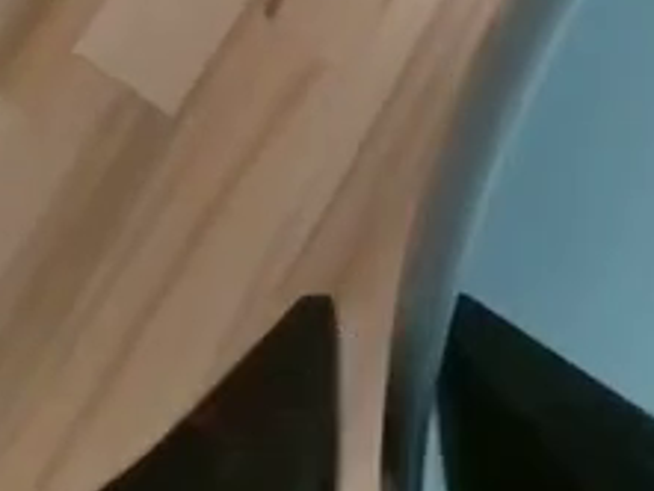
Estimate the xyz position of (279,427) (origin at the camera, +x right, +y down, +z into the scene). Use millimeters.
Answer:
(-4, 14, 75)

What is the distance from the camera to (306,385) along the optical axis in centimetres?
8.3

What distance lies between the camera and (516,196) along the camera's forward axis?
108mm

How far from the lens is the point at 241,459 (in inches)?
2.74

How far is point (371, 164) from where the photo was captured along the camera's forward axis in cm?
37.4

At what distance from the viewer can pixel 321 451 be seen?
7.5 cm

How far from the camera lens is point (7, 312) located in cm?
30.1

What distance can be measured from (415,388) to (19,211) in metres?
0.23

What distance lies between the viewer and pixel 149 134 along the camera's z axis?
12.60 inches

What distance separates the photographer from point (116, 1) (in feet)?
1.01

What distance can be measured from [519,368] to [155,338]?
25.6 cm

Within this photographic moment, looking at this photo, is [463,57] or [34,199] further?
[463,57]

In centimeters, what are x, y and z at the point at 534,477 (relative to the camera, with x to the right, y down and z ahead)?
(1.6, 1.8, 7.6)

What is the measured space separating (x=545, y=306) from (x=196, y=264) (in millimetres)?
230

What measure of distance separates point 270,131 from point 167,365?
90mm

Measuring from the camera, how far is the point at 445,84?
0.39 m

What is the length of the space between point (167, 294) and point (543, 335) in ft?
0.75

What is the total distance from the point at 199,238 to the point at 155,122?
4.3cm

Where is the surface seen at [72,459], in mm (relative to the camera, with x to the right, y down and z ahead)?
(-84, 70, 320)
